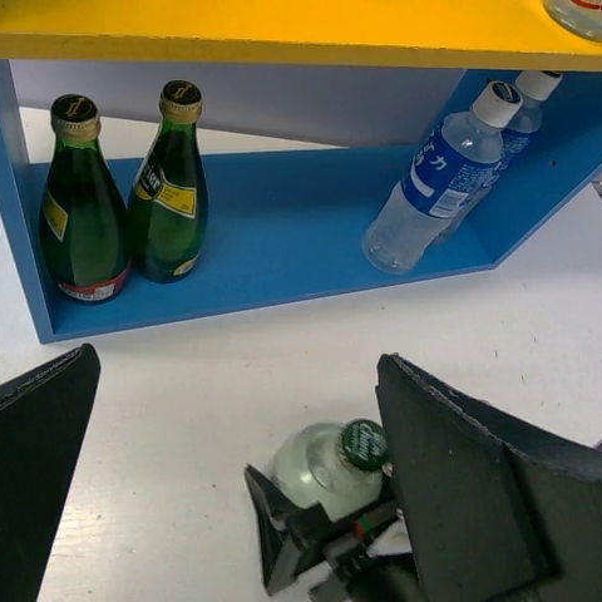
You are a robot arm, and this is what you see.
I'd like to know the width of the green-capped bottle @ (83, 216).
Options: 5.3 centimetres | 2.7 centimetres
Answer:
5.3 centimetres
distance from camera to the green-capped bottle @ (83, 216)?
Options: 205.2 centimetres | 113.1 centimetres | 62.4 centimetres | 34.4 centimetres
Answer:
34.4 centimetres
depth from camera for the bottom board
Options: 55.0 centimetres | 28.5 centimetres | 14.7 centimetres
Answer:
55.0 centimetres
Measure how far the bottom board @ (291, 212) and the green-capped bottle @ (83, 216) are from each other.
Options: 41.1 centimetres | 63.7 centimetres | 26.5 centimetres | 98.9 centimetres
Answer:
26.5 centimetres
